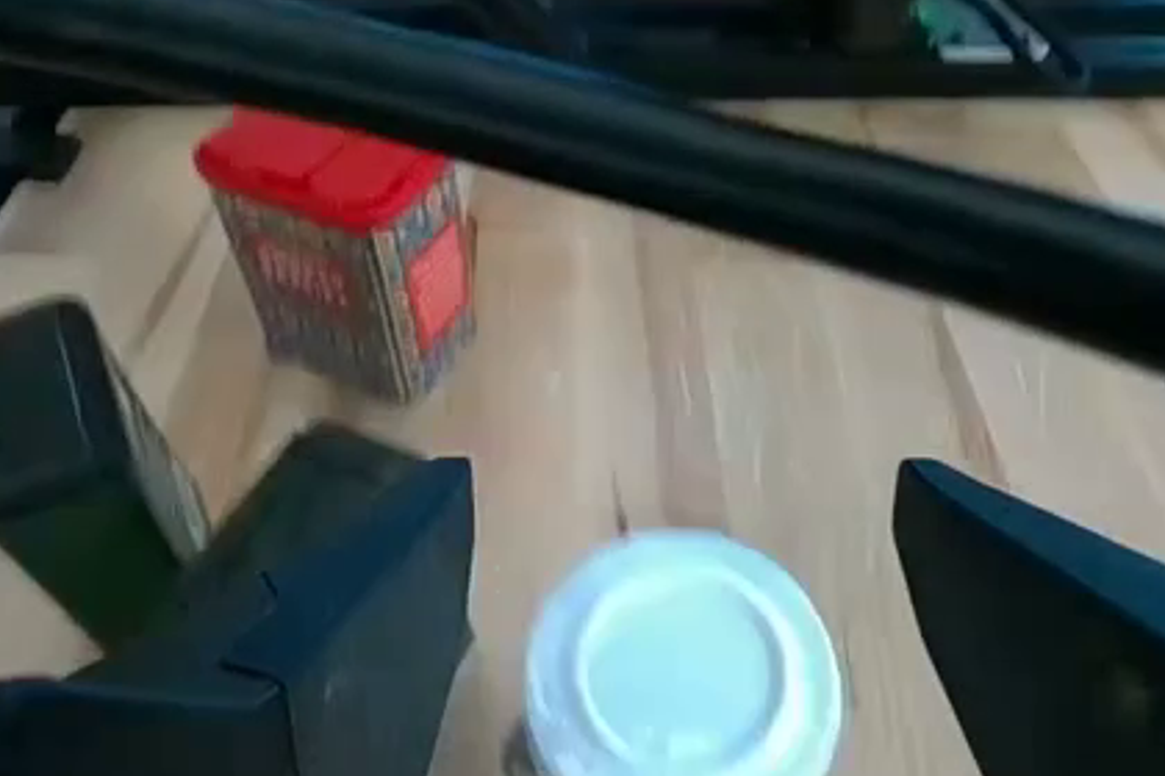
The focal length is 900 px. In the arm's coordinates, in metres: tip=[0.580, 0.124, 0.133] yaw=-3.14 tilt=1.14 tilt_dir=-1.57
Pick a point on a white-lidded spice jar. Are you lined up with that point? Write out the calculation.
White-lidded spice jar: at (686, 655)
Where the gripper would land if lowered straight down: (677, 594)
Gap right in the picture ≈ 0.001 m
Gap up in the picture ≈ -0.008 m
Picture right, in the arm's axes = (cos(yaw), sin(yaw)) = (cos(-3.14), sin(-3.14)) = (-1.000, -0.002)
Picture up, in the arm's axes = (-sin(yaw), cos(yaw)) = (0.002, -1.000)
Move = gap right × picture right + gap up × picture up = 0.001 × (-1.000, -0.002) + (-0.008) × (0.002, -1.000) = (-0.001, 0.008) m
Goal = tip + move = (0.580, 0.124) + (-0.001, 0.008) = (0.579, 0.132) m
Length of the move = √((-0.001)² + 0.008²) = 0.008 m
Lined up (within 0.02 m)? 0.008 < 0.02, so yes
